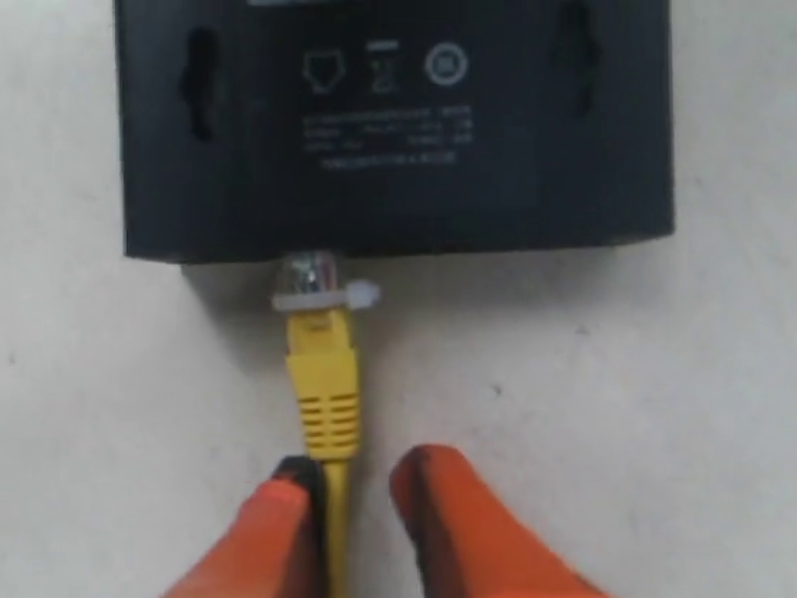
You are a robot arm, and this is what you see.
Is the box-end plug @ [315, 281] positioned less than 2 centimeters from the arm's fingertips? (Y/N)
N.
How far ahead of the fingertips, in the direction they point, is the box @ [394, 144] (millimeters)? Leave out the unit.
8
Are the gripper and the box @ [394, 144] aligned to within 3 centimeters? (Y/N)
N.
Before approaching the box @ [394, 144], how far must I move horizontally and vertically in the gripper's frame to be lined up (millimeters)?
right 3 and up 60
